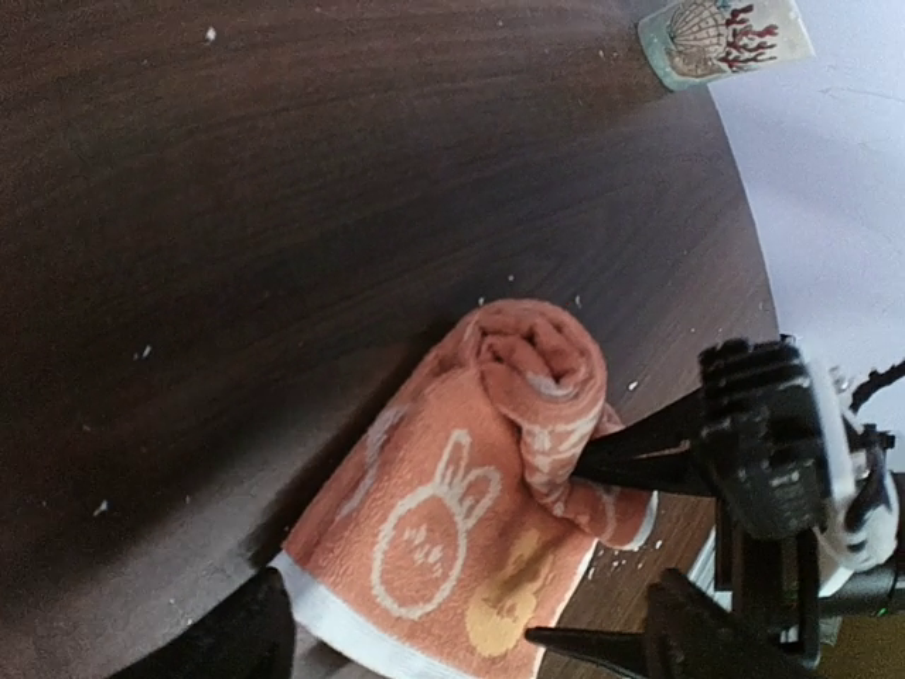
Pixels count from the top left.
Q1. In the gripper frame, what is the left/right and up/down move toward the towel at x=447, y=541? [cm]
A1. 0.8 cm left / 4.1 cm down

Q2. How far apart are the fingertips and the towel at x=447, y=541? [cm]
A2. 7.0 cm

